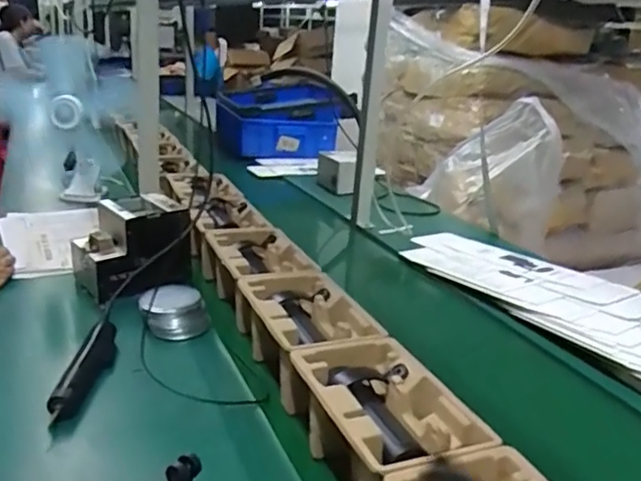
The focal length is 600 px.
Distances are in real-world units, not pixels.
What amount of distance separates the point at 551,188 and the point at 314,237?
0.775 meters

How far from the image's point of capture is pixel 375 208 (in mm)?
1581

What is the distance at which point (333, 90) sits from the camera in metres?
2.274

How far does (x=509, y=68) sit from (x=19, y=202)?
1748 mm

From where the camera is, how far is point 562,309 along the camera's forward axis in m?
1.076

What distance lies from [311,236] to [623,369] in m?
1.297

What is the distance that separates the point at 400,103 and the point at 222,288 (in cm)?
196.8

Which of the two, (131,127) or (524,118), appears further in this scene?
(131,127)

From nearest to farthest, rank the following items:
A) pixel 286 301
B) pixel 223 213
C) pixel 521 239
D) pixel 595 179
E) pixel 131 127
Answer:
pixel 286 301 < pixel 223 213 < pixel 521 239 < pixel 131 127 < pixel 595 179

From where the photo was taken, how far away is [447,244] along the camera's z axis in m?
1.408

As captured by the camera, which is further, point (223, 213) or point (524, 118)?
point (524, 118)

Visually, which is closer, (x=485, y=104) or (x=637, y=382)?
(x=637, y=382)

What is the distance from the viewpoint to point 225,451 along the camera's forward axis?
0.680 m

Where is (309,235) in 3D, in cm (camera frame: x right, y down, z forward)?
(-3.8, -1.8, 211.5)

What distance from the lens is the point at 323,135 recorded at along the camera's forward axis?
7.233ft

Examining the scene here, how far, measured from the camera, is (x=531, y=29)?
2.175m

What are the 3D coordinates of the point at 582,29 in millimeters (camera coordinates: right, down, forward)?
(954, -769, 2235)

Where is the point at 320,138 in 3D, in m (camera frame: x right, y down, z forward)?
(-0.001, -0.373, 2.214)

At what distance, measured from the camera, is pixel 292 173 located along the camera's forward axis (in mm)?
2032

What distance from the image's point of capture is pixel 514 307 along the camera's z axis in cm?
109.4

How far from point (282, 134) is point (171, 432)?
1.604 metres

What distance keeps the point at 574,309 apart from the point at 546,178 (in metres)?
0.733

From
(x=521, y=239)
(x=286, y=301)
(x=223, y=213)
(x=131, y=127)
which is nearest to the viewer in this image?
(x=286, y=301)
